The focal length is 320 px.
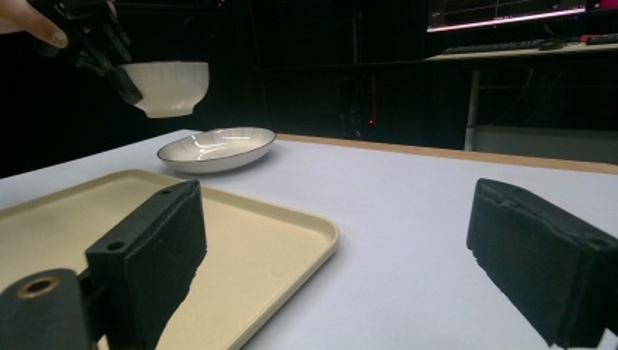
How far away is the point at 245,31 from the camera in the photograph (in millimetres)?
1439

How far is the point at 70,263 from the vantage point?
26.8 cm

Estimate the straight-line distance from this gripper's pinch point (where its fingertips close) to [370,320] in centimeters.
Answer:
11.4

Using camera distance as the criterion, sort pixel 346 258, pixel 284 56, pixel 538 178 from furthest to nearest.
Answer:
pixel 284 56 > pixel 538 178 > pixel 346 258

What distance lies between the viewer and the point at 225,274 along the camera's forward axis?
23.6 centimetres

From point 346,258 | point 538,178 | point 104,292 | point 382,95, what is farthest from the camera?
point 382,95

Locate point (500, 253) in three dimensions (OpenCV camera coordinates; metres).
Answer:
(0.050, 0.020, 0.082)

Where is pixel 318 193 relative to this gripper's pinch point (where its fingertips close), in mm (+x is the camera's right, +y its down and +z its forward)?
(3, 14, 248)

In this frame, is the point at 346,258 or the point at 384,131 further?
the point at 384,131

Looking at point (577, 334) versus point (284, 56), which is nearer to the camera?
point (577, 334)

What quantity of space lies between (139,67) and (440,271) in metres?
0.382

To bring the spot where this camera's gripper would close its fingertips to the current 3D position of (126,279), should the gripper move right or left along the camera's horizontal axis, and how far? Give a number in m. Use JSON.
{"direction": "left", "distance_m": 0.043}

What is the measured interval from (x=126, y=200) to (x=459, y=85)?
164.1 centimetres

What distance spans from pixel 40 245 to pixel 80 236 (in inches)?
1.35

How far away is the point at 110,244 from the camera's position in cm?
6.0

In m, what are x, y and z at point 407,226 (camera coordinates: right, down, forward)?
(0.087, 0.046, 0.278)

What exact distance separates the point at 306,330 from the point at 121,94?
0.347 metres

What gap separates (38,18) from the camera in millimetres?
307

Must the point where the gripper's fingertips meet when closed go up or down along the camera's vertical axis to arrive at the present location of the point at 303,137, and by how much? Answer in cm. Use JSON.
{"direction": "up", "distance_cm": 8.5}

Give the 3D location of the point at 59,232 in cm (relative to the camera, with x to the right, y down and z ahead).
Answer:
(-25.5, 5.9, 32.2)

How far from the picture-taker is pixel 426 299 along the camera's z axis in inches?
7.81

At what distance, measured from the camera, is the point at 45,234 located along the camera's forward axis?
0.320 metres

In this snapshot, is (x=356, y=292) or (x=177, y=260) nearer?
(x=177, y=260)

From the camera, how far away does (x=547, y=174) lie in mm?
352

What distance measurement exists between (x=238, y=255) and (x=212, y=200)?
0.394 ft

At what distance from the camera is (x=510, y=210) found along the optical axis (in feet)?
0.254

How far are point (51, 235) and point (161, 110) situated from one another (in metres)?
0.182
